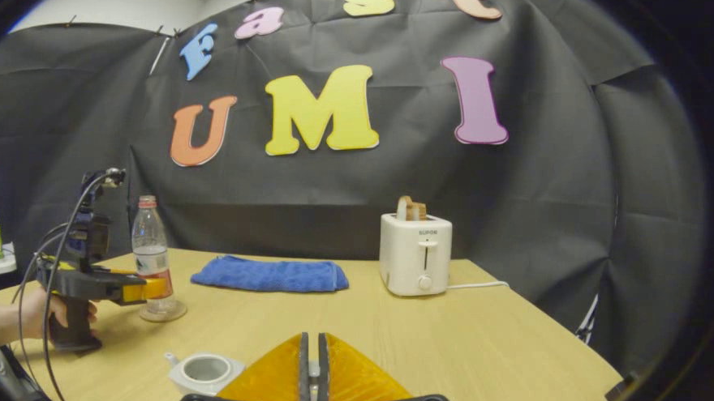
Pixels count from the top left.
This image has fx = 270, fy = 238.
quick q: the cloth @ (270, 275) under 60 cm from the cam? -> Yes
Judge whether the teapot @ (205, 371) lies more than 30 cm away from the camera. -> No
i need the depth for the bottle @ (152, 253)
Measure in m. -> 0.283 m or so.
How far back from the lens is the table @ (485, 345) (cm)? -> Roughly 26.0 cm from the viewpoint.
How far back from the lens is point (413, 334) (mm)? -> Approximately 314 mm.
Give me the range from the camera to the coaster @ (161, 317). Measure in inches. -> 11.0 in.
